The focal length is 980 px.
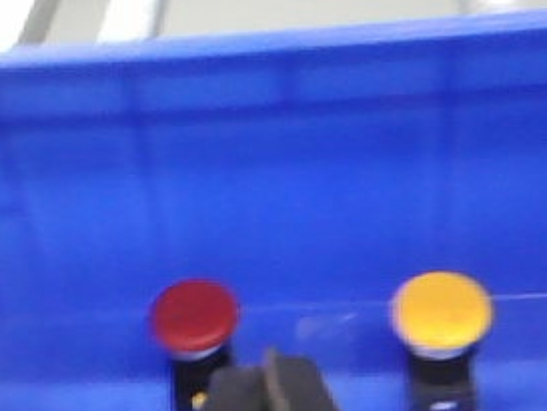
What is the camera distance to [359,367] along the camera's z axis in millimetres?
490

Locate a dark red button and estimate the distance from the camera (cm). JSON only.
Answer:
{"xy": [195, 313], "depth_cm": 42.4}

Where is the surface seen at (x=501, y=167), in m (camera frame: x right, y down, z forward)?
(0.105, -0.018, 0.456)

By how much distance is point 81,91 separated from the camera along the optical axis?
1.420 ft

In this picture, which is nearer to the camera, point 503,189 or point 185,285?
point 185,285

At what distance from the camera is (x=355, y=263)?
49.7 cm

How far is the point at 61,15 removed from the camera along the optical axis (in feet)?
2.779

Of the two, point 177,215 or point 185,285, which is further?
point 177,215

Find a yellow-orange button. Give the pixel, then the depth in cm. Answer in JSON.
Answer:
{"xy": [443, 307], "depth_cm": 40.8}

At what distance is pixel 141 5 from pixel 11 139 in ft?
1.311

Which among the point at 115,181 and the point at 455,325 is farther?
the point at 115,181

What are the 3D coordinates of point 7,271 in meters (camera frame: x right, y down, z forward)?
(-0.137, 0.034, 0.504)

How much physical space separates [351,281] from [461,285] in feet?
0.326

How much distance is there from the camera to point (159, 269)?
503mm

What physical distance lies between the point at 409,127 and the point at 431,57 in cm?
3.7

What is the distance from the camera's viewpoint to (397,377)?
48.4cm

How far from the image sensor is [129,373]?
49.7 cm

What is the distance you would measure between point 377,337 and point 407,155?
10.2 centimetres

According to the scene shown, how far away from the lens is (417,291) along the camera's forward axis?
41.4 cm
